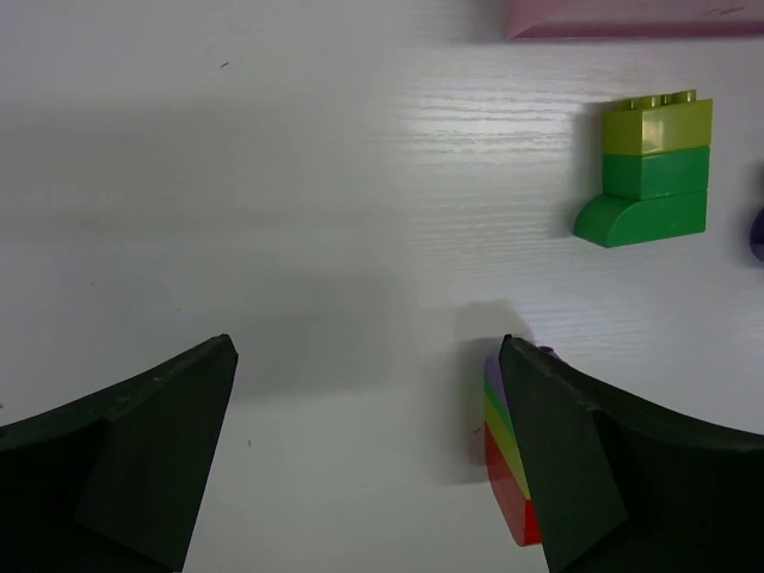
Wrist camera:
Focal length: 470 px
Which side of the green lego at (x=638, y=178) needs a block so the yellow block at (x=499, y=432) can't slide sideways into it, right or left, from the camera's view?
Left.
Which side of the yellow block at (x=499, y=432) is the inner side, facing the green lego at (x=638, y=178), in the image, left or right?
Right.
